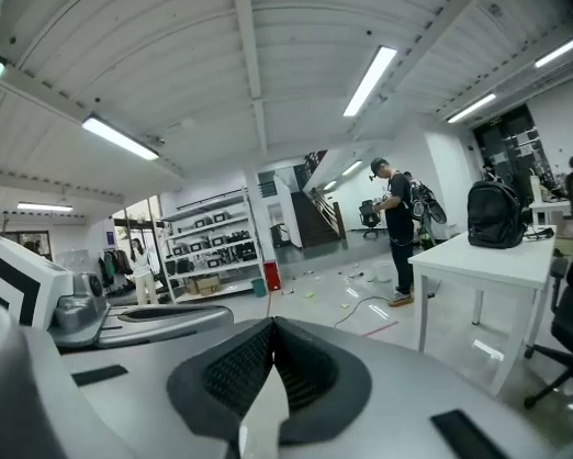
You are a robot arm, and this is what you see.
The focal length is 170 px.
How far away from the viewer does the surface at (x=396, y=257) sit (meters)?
The surface at (x=396, y=257) sits about 1.571 meters away.

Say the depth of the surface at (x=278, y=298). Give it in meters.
Roughly 2.481 meters.

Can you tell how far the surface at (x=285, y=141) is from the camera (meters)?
The depth is 3.297 meters.

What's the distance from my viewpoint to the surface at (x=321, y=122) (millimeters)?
It's about 2849 millimeters away.

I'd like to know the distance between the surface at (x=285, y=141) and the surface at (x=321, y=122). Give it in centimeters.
About 81.9 centimeters.

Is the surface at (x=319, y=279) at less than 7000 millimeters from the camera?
yes

